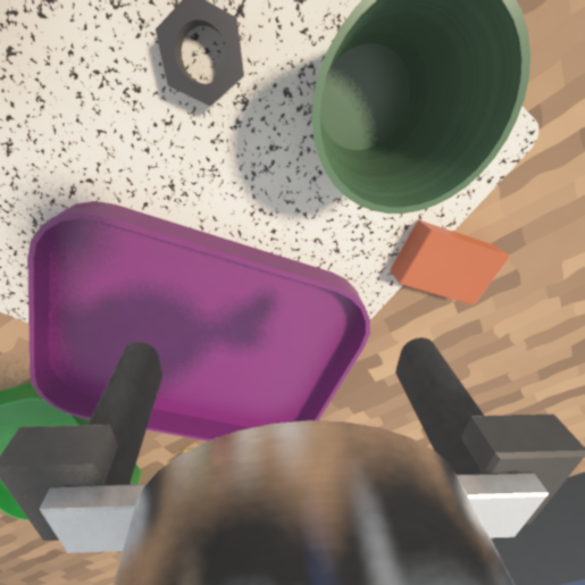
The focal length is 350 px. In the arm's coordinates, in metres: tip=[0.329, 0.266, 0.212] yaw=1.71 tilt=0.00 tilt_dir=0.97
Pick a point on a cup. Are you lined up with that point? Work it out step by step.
Cup: at (418, 98)
Where the gripper would land: (267, 241)
Gap right in the image ≈ 0.080 m
Gap up in the image ≈ 0.086 m
Image right, in the arm's axes = (cos(yaw), sin(yaw)) = (cos(1.71), sin(1.71)) = (-0.139, 0.990)
Image up, in the arm's axes = (-sin(yaw), cos(yaw)) = (-0.990, -0.139)
Move = gap right × image right + gap up × image up = 0.080 × (-0.139, 0.990) + 0.086 × (-0.990, -0.139) = (-0.096, 0.067) m
Goal = tip + move = (0.329, 0.266) + (-0.096, 0.067) = (0.233, 0.333) m
Length of the move = √((-0.096)² + 0.067²) = 0.117 m
Lined up (within 0.02 m)? 0.117 ≥ 0.02, so no
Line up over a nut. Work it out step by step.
Nut: at (174, 44)
Where the gripper would land: (267, 241)
Gap right in the image ≈ -0.046 m
Gap up in the image ≈ 0.106 m
Image right, in the arm's axes = (cos(yaw), sin(yaw)) = (cos(1.71), sin(1.71)) = (-0.139, 0.990)
Image up, in the arm's axes = (-sin(yaw), cos(yaw)) = (-0.990, -0.139)
Move = gap right × image right + gap up × image up = -0.046 × (-0.139, 0.990) + 0.106 × (-0.990, -0.139) = (-0.099, -0.060) m
Goal = tip + move = (0.329, 0.266) + (-0.099, -0.060) = (0.230, 0.206) m
Length of the move = √((-0.099)² + (-0.060)²) = 0.116 m
Lined up before moving (within 0.02 m)? 0.116 ≥ 0.02, so no
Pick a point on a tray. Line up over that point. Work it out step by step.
Tray: at (193, 318)
Where the gripper would land: (267, 241)
Gap right in the image ≈ -0.057 m
Gap up in the image ≈ -0.061 m
Image right, in the arm's axes = (cos(yaw), sin(yaw)) = (cos(1.71), sin(1.71)) = (-0.139, 0.990)
Image up, in the arm's axes = (-sin(yaw), cos(yaw)) = (-0.990, -0.139)
Move = gap right × image right + gap up × image up = -0.057 × (-0.139, 0.990) + (-0.061) × (-0.990, -0.139) = (0.068, -0.048) m
Goal = tip + move = (0.329, 0.266) + (0.068, -0.048) = (0.397, 0.218) m
Length of the move = √(0.068² + (-0.048)²) = 0.083 m
Lined up before moving (within 0.02 m)? 0.083 ≥ 0.02, so no
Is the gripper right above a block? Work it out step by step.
Block: at (446, 262)
Where the gripper would land: (267, 241)
Gap right in the image ≈ 0.119 m
Gap up in the image ≈ -0.007 m
Image right, in the arm's axes = (cos(yaw), sin(yaw)) = (cos(1.71), sin(1.71)) = (-0.139, 0.990)
Image up, in the arm's axes = (-sin(yaw), cos(yaw)) = (-0.990, -0.139)
Move = gap right × image right + gap up × image up = 0.119 × (-0.139, 0.990) + (-0.007) × (-0.990, -0.139) = (-0.010, 0.119) m
Goal = tip + move = (0.329, 0.266) + (-0.010, 0.119) = (0.319, 0.385) m
Length of the move = √((-0.010)² + 0.119²) = 0.119 m
Lined up (within 0.02 m)? 0.119 ≥ 0.02, so no
